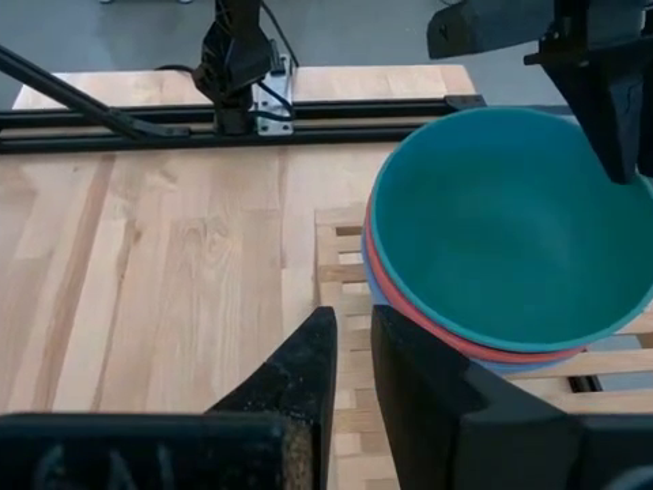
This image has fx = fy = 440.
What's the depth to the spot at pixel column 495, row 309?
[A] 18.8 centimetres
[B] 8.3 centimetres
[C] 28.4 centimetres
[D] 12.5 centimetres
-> C
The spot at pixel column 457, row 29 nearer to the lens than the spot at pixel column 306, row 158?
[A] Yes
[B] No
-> A
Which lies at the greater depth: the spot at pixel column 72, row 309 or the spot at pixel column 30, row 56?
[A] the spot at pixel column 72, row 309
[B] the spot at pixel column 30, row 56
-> B
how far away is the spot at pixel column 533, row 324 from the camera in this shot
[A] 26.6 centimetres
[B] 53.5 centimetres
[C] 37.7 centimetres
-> A
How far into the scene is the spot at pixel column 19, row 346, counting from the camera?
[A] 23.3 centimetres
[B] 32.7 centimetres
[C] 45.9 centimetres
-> C
